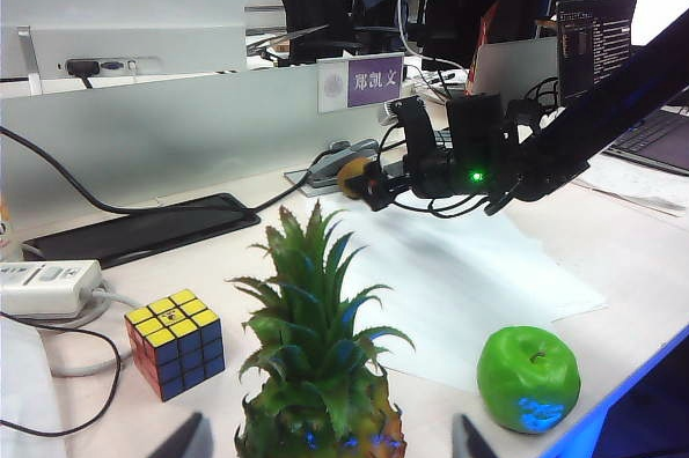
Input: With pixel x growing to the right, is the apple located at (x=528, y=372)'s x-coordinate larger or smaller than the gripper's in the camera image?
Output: larger
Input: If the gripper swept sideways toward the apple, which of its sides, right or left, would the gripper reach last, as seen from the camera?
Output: right
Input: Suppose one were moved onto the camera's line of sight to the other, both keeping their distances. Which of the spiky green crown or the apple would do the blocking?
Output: the spiky green crown
